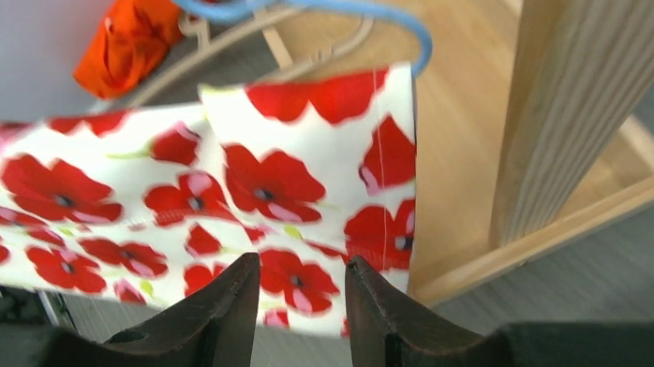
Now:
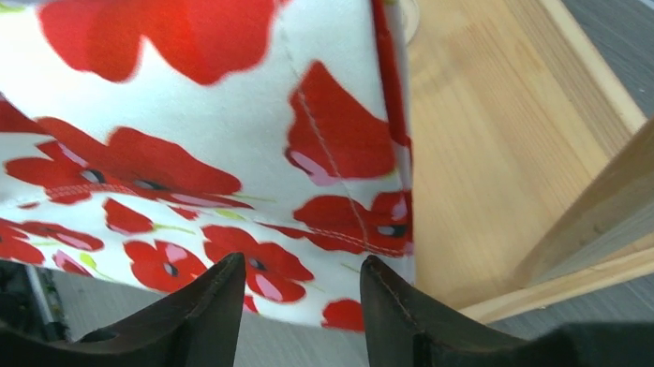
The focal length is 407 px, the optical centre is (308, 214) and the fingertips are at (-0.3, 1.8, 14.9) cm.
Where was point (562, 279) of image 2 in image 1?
[533, 234]
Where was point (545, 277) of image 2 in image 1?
[513, 231]
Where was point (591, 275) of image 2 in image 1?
[560, 227]
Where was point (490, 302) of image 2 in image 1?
[471, 264]
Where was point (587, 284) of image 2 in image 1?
[557, 235]
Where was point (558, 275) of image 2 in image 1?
[529, 231]
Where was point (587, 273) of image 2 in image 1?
[556, 226]
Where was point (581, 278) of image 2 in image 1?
[551, 231]
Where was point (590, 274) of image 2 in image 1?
[559, 226]
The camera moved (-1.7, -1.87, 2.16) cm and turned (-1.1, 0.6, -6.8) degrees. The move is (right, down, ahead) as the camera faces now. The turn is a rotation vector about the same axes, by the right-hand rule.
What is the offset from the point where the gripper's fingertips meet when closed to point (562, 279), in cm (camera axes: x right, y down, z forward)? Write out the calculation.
Match in image 1: (533, 234)
Lens distortion: small
Corrected for the turn = (533, 234) rotated by (1.1, -0.6, 6.8) degrees = (524, 252)
Parallax in x = 524 - 562 = -38 px
Pixels from centre = 524 - 308 = 216 px
Depth = (focal length * move right - pixels from centre * move ahead) / parallax = (407 * (-1.7) - 216 * 2.16) / (-38) = (-691.9 - 466.56) / (-38) = -1158.46 / (-38) = 30.5 cm
Right of the camera: about 19.3 cm
Down from the camera: about 4.9 cm
From the fingertips = (right, down, depth) - fingertips = (19.3, 4.9, 30.5) - (-0.3, 1.8, 14.9) = (19.6, 3.1, 15.6) cm
Between the fingers? no
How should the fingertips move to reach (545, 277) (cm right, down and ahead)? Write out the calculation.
Match in image 1: (513, 231)
Lens distortion: small
Corrected for the turn = (513, 231) rotated by (1.1, -0.6, 6.8) degrees = (504, 247)
Parallax in x = 504 - 545 = -41 px
Pixels from centre = 504 - 308 = 196 px
Depth = (focal length * move right - pixels from centre * move ahead) / parallax = (407 * (-1.7) - 196 * 2.16) / (-41) = (-691.9 - 423.36) / (-41) = -1115.26 / (-41) = 27.2 cm
Right of the camera: about 16.0 cm
Down from the camera: about 4.3 cm
From the fingertips = (right, down, depth) - fingertips = (16.0, 4.3, 27.2) - (-0.3, 1.8, 14.9) = (16.3, 2.5, 12.3) cm
Between the fingers? no
